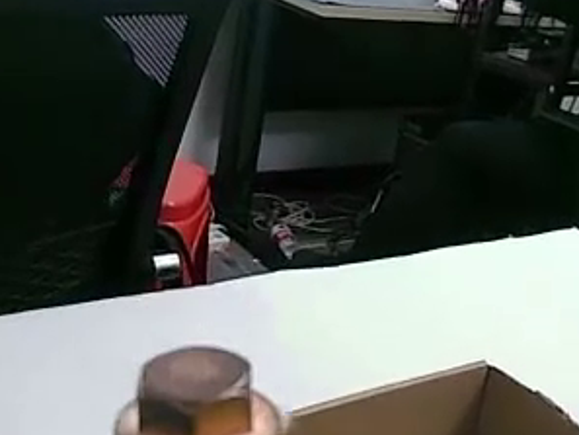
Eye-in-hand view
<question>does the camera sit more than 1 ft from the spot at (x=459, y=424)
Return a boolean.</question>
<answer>True</answer>
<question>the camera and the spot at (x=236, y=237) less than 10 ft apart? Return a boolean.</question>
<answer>True</answer>
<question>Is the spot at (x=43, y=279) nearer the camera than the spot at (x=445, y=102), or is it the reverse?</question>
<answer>The spot at (x=43, y=279)</answer>
